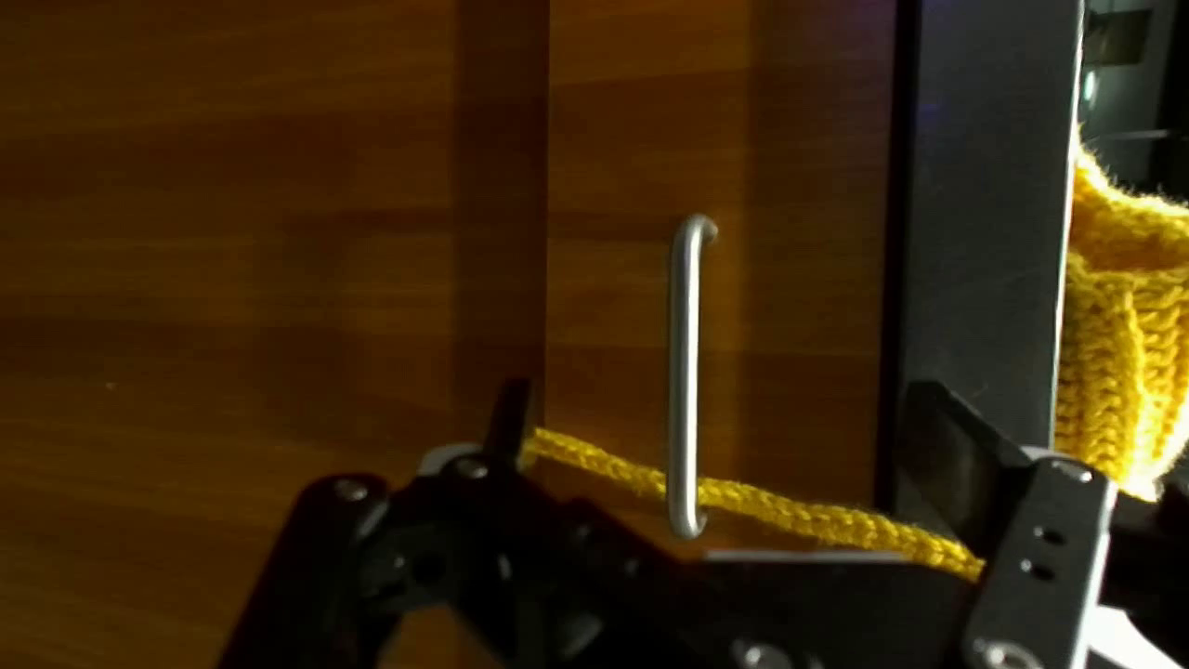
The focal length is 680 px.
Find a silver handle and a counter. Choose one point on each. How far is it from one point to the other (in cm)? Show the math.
Silver handle: at (686, 372), depth: about 20.8 cm
Counter: at (989, 233), depth: about 19.2 cm
Difference across the image: about 9.2 cm
Depth difference = 20.8 - 19.2 = 1.6 cm
Straight-line distance = sqrt(difference across the image^2 + depth difference^2) = sqrt(9.2^2 + 1.6^2) = 9.3 cm
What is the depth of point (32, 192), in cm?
34.9
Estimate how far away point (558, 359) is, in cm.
24.7
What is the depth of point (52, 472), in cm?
36.0
